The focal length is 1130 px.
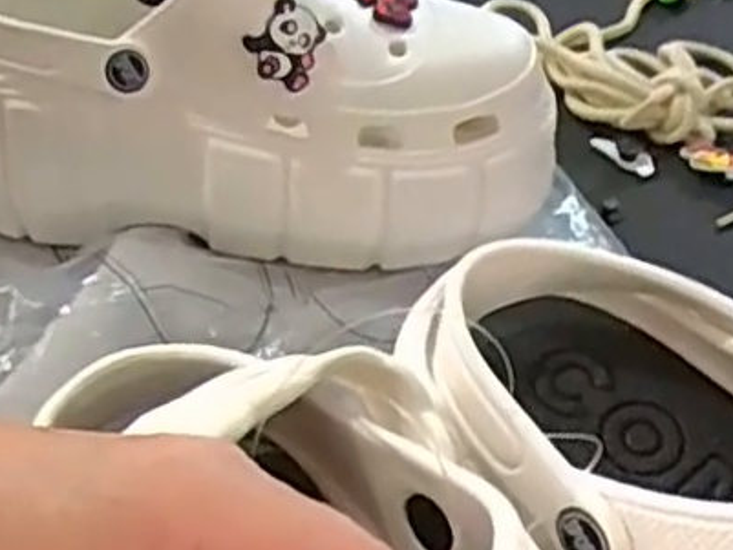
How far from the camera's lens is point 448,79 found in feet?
1.362

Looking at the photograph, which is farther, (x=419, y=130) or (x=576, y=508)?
(x=419, y=130)

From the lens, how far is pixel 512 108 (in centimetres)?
42.0

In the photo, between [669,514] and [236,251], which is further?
[236,251]

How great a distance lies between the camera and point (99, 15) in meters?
0.477

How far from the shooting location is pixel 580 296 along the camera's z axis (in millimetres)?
329

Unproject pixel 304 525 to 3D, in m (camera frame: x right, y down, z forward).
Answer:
(-0.011, 0.044, 0.201)

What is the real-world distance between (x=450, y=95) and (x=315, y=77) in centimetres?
5.0

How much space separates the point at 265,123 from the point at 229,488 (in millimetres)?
245

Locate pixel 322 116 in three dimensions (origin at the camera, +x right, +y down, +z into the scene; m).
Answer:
(-0.017, -0.060, 0.424)

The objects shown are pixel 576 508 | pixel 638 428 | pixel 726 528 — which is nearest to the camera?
pixel 726 528

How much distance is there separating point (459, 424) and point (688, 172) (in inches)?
9.99

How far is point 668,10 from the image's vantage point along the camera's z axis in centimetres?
61.3

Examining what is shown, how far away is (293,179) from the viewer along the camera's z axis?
43.0 centimetres

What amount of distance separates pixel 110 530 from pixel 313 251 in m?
0.257

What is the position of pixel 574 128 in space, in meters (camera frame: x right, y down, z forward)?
(0.096, -0.068, 0.525)

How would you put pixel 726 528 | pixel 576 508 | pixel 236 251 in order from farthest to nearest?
1. pixel 236 251
2. pixel 576 508
3. pixel 726 528

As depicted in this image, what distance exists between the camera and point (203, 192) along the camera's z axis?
0.436 meters

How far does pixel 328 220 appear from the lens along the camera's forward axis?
434 mm

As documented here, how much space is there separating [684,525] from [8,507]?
140 mm

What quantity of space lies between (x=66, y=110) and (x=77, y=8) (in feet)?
0.237

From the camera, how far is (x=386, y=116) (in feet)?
1.383

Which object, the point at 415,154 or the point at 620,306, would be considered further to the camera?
the point at 415,154
